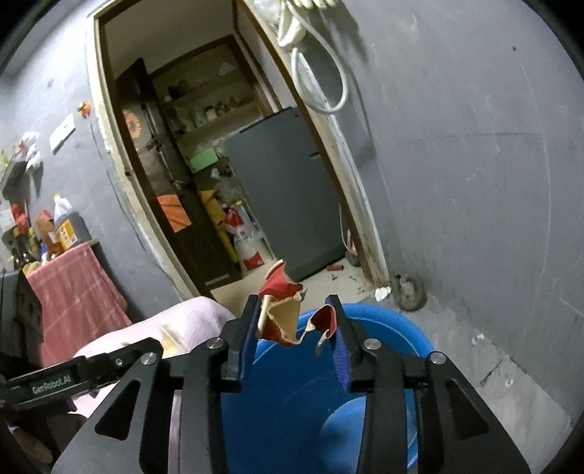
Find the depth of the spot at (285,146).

102.1 cm.

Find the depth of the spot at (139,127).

121.2 cm.

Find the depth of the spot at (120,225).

63.8 cm.

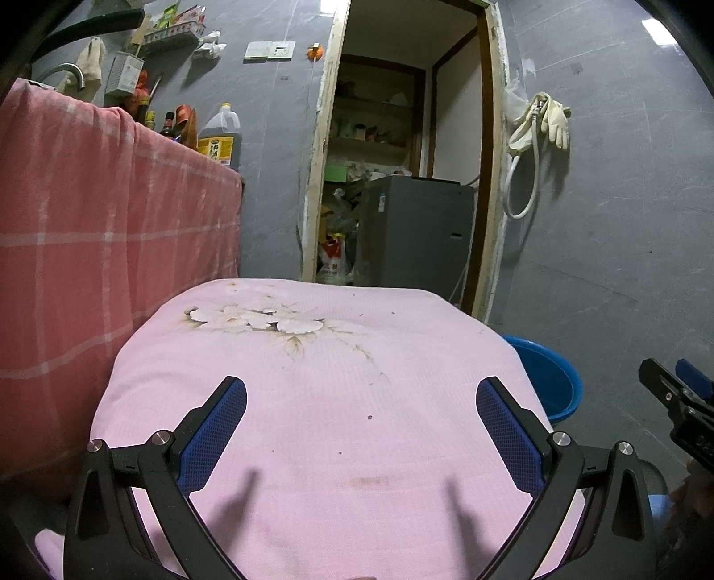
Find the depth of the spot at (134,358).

19.0 cm.

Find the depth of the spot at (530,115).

68.5 cm.

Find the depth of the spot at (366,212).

155.2 cm.

